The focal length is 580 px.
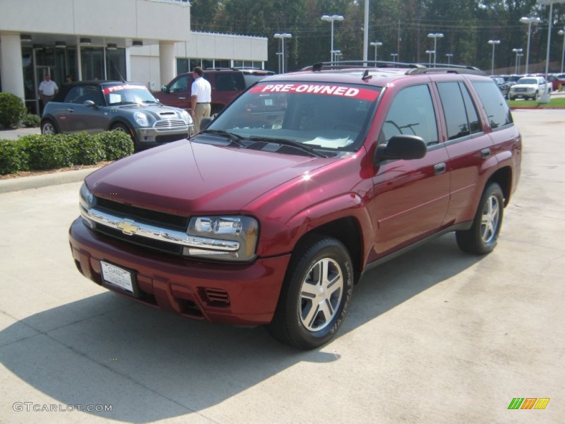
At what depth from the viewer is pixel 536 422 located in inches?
130

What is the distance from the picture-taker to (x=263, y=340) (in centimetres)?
420

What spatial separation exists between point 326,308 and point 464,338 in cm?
110

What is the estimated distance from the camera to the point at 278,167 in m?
3.99

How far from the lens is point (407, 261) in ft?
19.9

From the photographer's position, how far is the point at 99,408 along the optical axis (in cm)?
328

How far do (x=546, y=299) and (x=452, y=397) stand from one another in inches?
80.4

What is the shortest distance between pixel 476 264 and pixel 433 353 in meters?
2.22

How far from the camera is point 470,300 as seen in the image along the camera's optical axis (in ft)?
16.5

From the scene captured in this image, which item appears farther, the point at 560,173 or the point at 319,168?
the point at 560,173

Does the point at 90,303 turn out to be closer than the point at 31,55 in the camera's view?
Yes

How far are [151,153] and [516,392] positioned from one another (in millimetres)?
3120

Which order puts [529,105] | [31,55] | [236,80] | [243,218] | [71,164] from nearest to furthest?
1. [243,218]
2. [71,164]
3. [236,80]
4. [31,55]
5. [529,105]

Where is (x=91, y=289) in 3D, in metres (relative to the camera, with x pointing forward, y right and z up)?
(5.05, -1.65, -0.67)

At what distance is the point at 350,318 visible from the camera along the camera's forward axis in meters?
4.61

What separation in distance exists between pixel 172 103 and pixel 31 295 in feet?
51.2

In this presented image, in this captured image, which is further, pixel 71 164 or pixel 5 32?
pixel 5 32

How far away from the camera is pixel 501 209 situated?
641 centimetres

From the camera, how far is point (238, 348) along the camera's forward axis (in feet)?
13.3

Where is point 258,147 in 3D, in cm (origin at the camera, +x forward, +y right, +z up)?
(450, -19, 50)

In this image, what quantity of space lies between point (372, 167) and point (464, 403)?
5.83 feet

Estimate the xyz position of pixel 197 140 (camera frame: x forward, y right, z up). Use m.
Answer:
(4.98, -0.73, 0.61)

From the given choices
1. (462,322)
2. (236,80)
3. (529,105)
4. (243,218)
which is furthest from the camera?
(529,105)
